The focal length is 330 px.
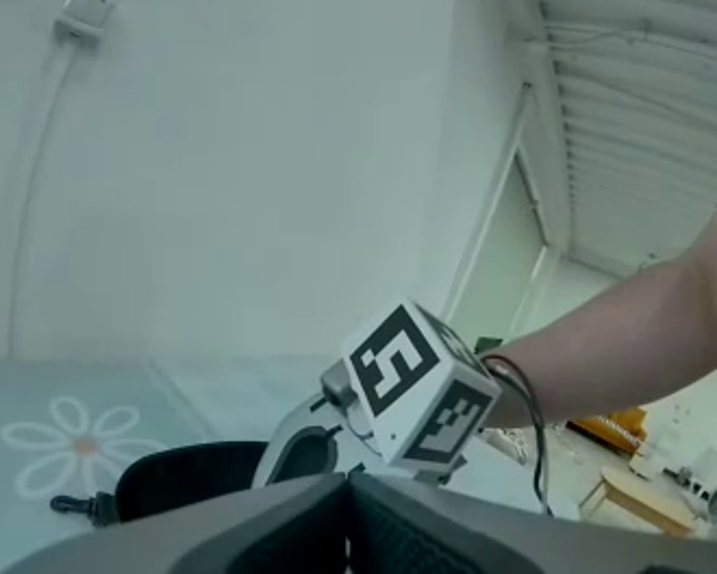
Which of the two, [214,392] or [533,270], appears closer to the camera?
[214,392]

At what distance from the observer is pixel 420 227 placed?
1351mm

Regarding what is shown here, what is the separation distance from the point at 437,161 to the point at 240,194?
34.16 inches

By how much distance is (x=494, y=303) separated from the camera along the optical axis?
312.9 cm

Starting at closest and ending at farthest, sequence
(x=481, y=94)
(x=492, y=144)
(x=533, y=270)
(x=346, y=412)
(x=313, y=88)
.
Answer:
(x=346, y=412) < (x=313, y=88) < (x=481, y=94) < (x=492, y=144) < (x=533, y=270)

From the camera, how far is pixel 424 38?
3.176 ft

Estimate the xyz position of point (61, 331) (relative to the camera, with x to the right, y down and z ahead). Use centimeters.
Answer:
(-57.3, 7.6, 49.7)

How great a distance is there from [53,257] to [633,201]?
3.717 metres

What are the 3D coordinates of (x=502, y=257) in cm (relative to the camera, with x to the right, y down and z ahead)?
(130.2, -27.7, 284.2)

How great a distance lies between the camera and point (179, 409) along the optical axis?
1.138 ft

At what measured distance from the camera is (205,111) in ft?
1.931

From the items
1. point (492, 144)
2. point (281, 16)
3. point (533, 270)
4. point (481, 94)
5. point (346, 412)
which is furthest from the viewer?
point (533, 270)

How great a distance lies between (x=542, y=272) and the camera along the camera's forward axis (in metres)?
3.958

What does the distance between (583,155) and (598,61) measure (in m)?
1.027

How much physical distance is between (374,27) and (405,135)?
1.189ft

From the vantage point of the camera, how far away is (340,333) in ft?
3.880

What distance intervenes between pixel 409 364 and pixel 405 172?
1.083m

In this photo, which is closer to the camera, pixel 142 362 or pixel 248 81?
pixel 142 362

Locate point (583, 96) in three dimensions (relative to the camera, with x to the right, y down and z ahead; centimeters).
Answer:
(145.0, -125.1, 175.9)

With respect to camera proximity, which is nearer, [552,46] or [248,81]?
[248,81]

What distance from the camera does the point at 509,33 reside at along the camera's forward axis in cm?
137.8

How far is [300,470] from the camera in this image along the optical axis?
0.741 ft

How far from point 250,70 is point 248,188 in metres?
0.260
